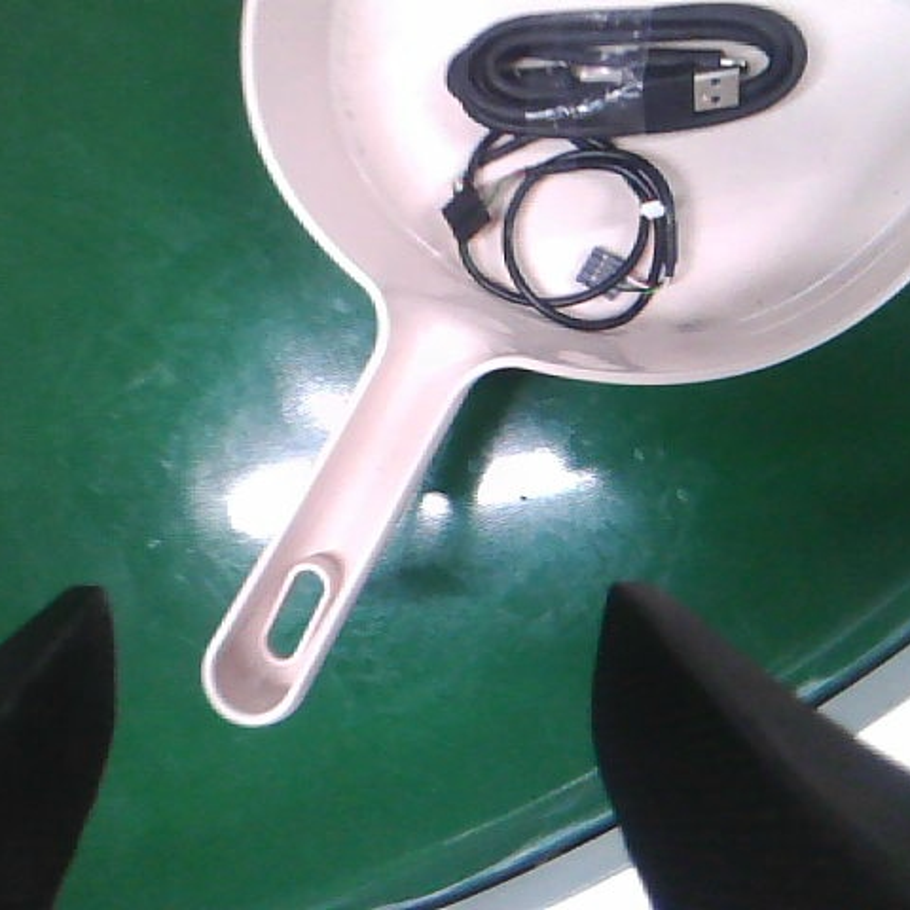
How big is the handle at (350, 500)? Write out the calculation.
Real span ~ 13.2 cm
Edges: (229, 719), (451, 320)
Span in pixels = sqrt((451 - 229)**2 + (719 - 320)**2) = 457 px
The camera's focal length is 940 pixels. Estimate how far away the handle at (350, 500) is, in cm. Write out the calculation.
Depth = focal length * real span / span in pixels = 940 * 13.2 / 457 = 27.2 cm
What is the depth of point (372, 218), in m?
0.312
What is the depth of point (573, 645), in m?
0.325
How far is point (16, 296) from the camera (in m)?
0.392
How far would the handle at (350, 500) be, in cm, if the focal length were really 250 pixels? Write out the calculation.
Depth = focal length * real span / span in pixels = 250 * 13.2 / 457 = 7.2 cm
